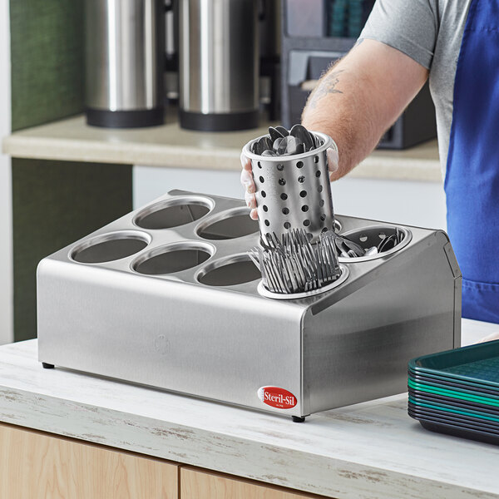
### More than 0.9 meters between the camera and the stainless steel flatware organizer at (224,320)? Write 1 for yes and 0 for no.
1

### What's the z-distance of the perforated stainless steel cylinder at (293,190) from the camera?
roughly 2.03 meters

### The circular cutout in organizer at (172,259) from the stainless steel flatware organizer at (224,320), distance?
roughly 0.23 meters

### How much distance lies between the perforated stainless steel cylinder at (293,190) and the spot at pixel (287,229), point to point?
roughly 0.06 meters

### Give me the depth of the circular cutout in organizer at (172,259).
roughly 2.26 meters

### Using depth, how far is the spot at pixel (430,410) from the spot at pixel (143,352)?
roughly 0.40 meters

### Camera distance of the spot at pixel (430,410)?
roughly 2.00 meters

